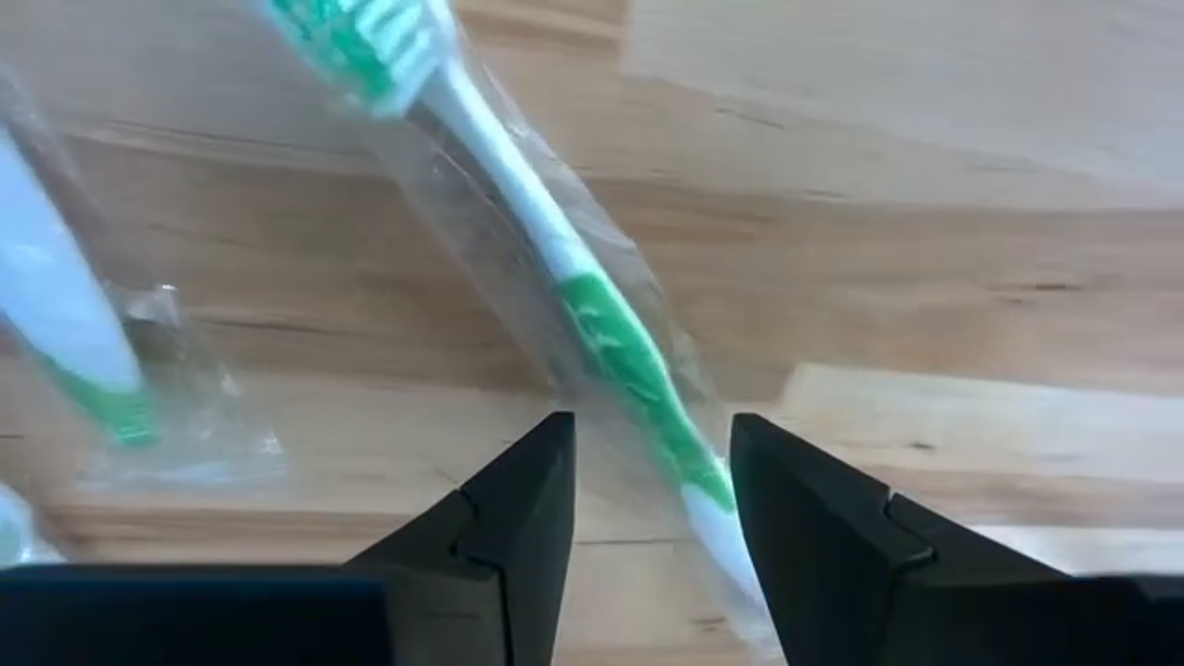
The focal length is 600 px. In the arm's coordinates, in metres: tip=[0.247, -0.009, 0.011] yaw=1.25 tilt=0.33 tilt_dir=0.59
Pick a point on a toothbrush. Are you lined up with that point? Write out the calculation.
Toothbrush: pixel (380, 45)
Where the gripper would land: (639, 420)
Error right in the picture: about -0.036 m
Error up in the picture: about 0.066 m
Picture right, in the arm's axes = (cos(yaw), sin(yaw)) = (cos(1.25), sin(1.25)) = (0.315, 0.949)
Picture up, in the arm's axes = (-sin(yaw), cos(yaw)) = (-0.949, 0.315)
Move = error right * picture right + error up * picture up = -0.036 * (0.315, 0.949) + 0.066 * (-0.949, 0.315) = (-0.074, -0.013) m
New position = tip + move = (0.247, -0.009) + (-0.074, -0.013) = (0.173, -0.022) m
Distance to move = sqrt((-0.074)^2 + (-0.013)^2) = 0.075 m
Lined up (within 0.02 m)? 0.075 >= 0.02, so no
